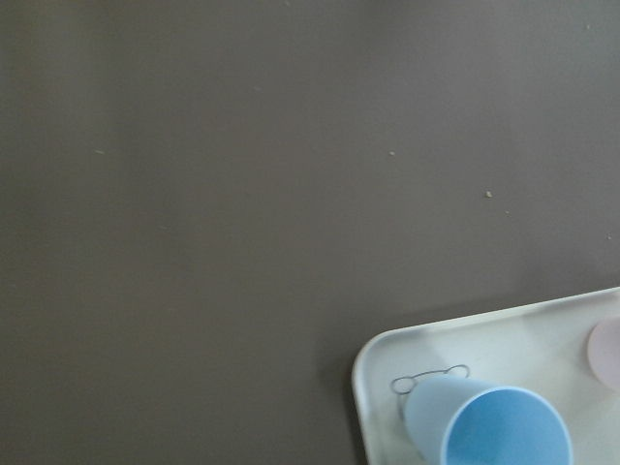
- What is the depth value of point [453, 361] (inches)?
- 12.8in
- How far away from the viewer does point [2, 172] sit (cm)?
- 29.3cm
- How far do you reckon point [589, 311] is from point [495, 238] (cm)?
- 9.3cm
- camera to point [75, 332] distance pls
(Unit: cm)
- 29.1cm
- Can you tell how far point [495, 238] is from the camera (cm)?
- 33.9cm
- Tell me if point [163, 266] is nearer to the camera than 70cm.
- Yes
